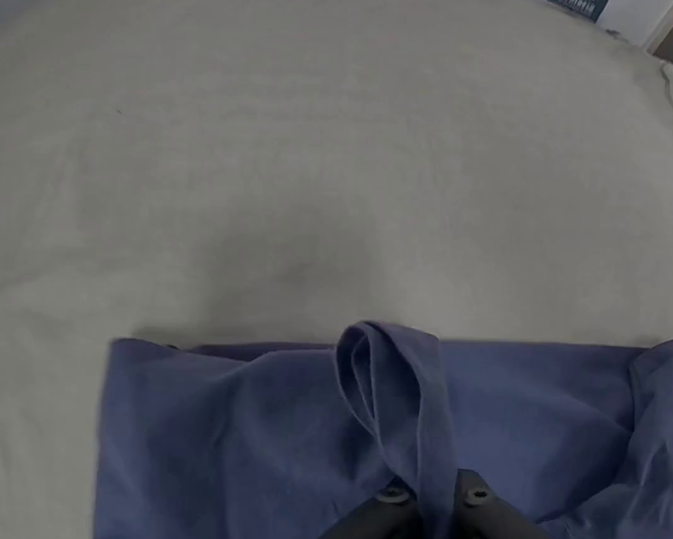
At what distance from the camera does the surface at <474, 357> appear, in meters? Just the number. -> 0.17
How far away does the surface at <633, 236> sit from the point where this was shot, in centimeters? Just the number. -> 24
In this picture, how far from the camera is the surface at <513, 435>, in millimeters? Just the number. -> 145
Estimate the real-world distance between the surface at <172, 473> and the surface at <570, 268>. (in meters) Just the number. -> 0.27
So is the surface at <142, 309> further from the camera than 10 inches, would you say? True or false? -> false
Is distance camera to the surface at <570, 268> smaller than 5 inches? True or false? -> false
